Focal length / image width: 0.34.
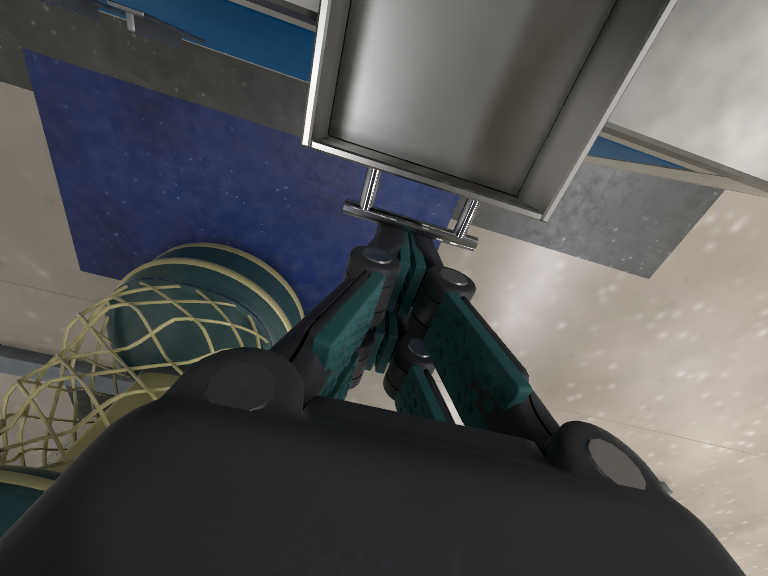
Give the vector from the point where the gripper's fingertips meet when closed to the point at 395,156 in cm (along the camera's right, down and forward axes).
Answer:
(0.2, -5.2, -1.2)

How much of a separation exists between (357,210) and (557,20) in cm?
9.2

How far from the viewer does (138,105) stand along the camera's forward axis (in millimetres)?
739

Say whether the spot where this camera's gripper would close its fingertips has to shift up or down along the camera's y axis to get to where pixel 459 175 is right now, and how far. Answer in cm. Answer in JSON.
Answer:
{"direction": "up", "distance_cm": 4.6}

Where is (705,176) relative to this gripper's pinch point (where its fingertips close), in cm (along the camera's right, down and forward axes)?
(17.8, -6.1, 3.3)

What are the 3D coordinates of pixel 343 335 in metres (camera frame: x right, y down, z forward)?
(-0.008, 0.009, 0.056)

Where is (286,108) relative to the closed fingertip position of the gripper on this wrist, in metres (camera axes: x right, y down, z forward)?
(-0.253, -0.459, 0.606)

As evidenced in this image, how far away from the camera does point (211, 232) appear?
0.90 meters

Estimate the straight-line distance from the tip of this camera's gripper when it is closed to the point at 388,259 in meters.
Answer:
0.04

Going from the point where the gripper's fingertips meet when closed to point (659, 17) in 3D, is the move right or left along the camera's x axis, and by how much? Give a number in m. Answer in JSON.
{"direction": "right", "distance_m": 0.070}

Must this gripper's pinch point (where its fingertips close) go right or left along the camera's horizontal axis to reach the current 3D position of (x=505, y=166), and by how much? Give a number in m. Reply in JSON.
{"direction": "right", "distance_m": 0.047}

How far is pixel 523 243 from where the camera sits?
0.90 metres

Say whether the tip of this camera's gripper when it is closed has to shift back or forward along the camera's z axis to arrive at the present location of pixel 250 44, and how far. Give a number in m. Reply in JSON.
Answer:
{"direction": "forward", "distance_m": 0.137}

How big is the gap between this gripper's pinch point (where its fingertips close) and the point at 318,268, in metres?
0.86

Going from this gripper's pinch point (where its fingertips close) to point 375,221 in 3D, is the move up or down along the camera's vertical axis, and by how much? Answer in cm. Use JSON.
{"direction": "up", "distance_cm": 2.5}

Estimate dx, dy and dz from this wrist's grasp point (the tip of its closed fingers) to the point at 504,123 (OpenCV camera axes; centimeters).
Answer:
(4.3, -6.2, -1.8)

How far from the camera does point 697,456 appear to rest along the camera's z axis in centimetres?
142.6

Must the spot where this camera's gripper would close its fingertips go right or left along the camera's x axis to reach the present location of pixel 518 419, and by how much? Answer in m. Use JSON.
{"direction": "right", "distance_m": 0.023}

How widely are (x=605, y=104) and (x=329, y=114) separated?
0.299ft

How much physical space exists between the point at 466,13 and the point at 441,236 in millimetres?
74
